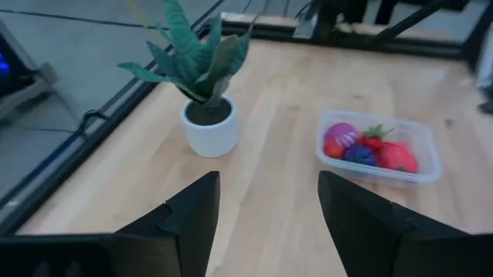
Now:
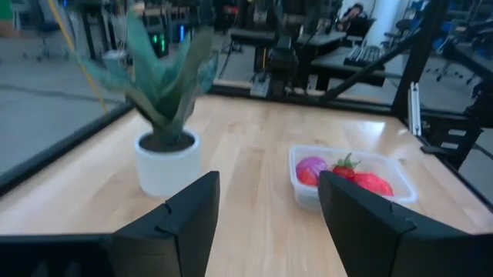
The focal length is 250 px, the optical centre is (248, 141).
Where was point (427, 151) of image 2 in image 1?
[485, 111]
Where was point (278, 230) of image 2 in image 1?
[301, 193]
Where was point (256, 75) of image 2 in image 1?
[304, 10]
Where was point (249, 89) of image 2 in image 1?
[293, 29]
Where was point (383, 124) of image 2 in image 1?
[445, 71]
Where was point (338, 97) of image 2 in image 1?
[397, 37]
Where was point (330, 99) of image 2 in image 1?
[386, 41]
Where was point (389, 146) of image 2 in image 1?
[441, 102]
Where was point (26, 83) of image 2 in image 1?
[87, 14]
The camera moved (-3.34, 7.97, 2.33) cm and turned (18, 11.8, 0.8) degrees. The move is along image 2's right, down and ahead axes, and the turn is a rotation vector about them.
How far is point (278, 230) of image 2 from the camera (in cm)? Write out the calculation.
Match in image 1: (301, 193)
Lens distortion: small
Without the rotation = (301, 193) rotated by (-18, -11.8, -0.8) degrees = (253, 281)
Shift in y = 281 - 230 = 51 px
Pixels from centre = 281 - 141 = 140 px
Depth = (focal length * move down - pixels from centre * move ahead) / shift = (250 * 7.97 - 140 * 2.33) / 51 = (1992.5 - 326.2) / 51 = 1666.3 / 51 = 32.7 cm
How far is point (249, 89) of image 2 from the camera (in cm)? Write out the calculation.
Match in image 1: (293, 29)
Lens distortion: small
Without the rotation = (293, 29) rotated by (-18, -11.8, -0.8) degrees = (238, 115)
Shift in y = 115 - 89 = 26 px
Pixels from centre = 115 - 141 = -26 px
Depth = (focal length * move down - pixels from centre * move ahead) / shift = (250 * 7.97 - (-26) * 2.33) / 26 = (1992.5 - (-60.58)) / 26 = 2053.08 / 26 = 79.0 cm
